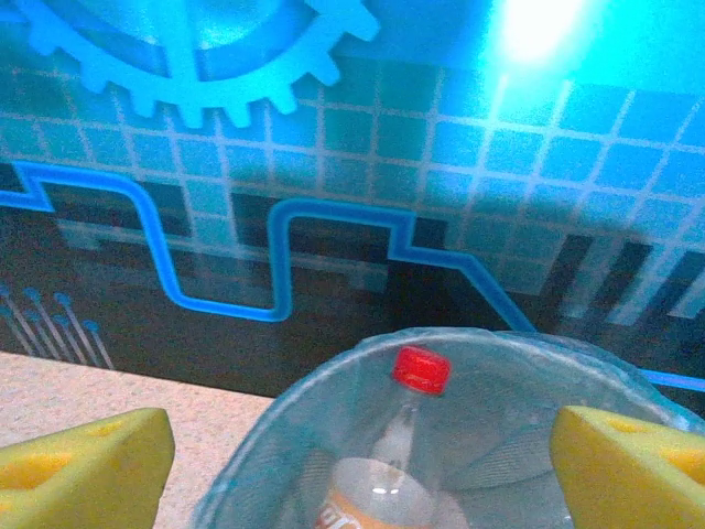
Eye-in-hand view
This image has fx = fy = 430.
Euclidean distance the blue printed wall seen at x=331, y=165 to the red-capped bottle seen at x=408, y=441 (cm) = 19.3
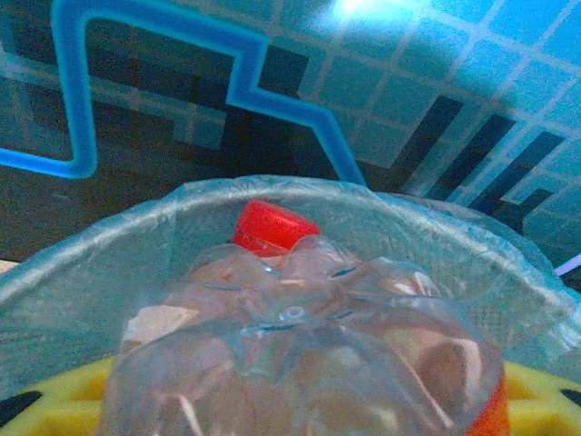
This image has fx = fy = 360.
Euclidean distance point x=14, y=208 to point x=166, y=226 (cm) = 27.9
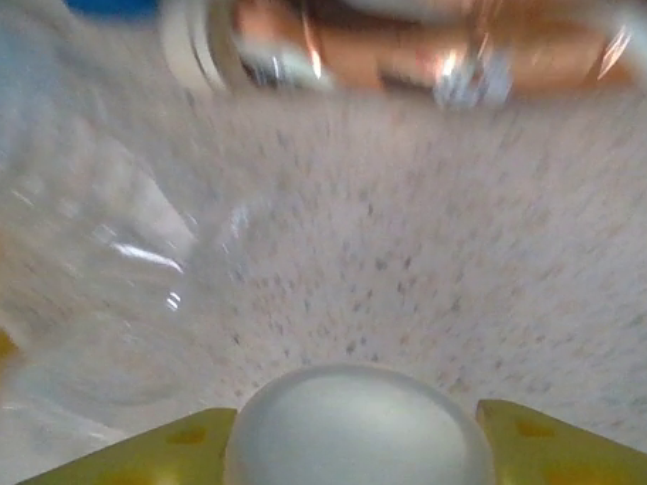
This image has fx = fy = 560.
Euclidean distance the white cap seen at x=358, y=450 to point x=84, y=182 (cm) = 18.7
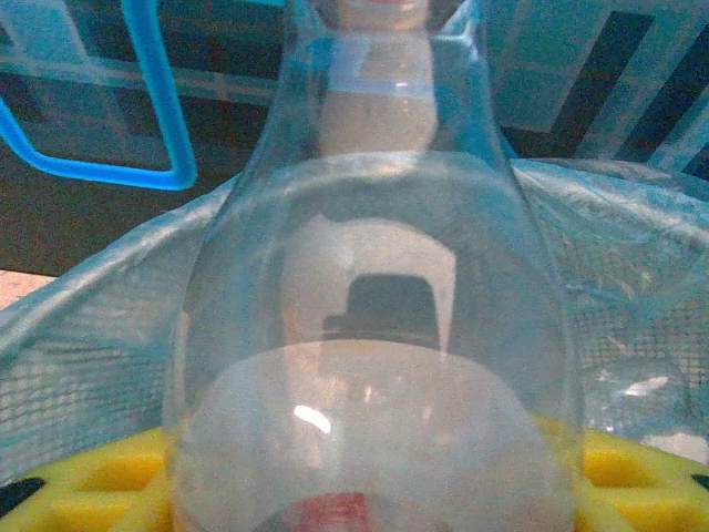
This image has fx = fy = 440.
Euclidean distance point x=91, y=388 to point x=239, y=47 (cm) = 18.4
